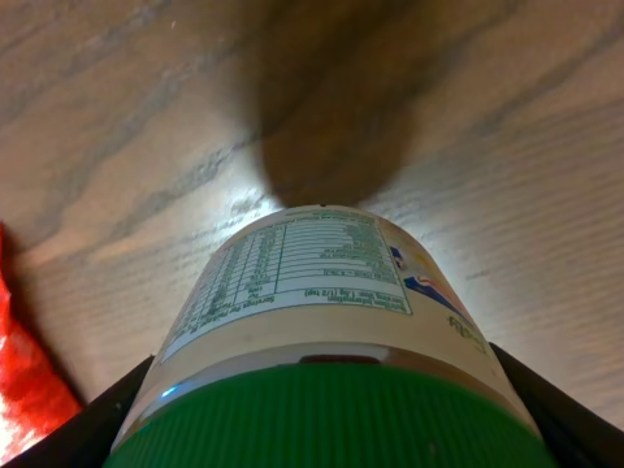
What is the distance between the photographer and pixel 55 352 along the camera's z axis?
194 millimetres

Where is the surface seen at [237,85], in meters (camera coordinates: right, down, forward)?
(-0.022, -0.044, 0.124)

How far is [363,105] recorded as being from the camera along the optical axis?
0.125 m

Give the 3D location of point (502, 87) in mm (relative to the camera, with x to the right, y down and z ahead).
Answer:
(55, -42, 120)

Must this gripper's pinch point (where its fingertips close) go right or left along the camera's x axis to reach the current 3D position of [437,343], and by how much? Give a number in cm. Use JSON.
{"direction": "right", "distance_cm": 1.9}

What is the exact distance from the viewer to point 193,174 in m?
0.141

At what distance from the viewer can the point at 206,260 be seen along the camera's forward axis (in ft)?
0.523

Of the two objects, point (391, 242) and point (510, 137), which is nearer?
point (391, 242)

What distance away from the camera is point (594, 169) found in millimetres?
131

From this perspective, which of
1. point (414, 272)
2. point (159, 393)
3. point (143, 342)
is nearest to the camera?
point (159, 393)

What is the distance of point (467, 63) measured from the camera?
11.7 cm

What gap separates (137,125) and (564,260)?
153 mm

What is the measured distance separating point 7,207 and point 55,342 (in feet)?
0.229

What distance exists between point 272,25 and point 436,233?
8.5cm

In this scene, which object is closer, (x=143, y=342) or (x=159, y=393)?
(x=159, y=393)

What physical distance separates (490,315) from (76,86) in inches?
6.53

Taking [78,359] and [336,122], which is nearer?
[336,122]

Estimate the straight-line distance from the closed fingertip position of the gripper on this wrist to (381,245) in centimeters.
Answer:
3.6

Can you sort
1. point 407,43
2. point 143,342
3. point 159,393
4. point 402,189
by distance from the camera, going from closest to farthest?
point 159,393, point 407,43, point 402,189, point 143,342

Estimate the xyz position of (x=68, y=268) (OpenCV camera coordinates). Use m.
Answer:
(-0.096, 0.014, 0.167)

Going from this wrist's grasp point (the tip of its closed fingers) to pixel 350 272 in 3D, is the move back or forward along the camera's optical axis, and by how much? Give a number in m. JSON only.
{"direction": "back", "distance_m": 0.017}

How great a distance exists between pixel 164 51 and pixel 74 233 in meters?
0.079

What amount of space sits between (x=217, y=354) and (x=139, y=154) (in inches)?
3.78

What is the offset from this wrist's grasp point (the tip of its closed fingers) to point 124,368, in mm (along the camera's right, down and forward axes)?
(-88, 28, 102)

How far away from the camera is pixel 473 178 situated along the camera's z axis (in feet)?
0.444

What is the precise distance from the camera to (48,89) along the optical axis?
0.422 ft

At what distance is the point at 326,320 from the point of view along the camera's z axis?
66 millimetres
